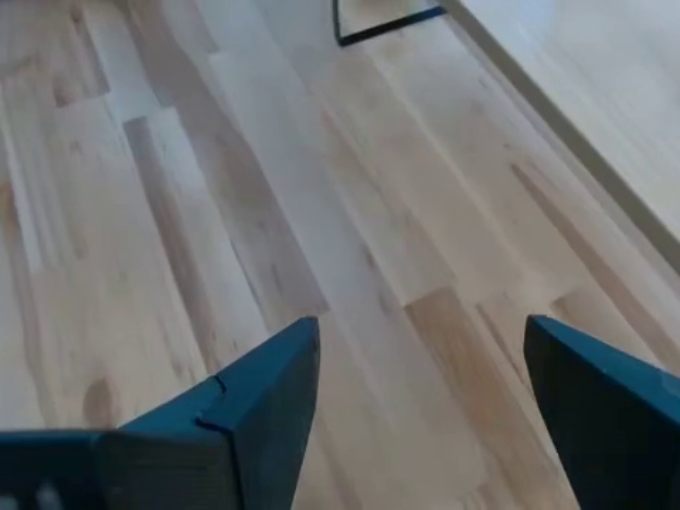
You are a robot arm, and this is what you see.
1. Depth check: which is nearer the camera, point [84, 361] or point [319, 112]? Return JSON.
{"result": "point [84, 361]"}
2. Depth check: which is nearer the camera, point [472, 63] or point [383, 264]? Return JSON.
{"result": "point [383, 264]"}
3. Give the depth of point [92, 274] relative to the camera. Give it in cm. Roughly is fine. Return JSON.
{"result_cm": 33}
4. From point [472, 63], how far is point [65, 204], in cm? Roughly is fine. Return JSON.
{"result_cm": 36}
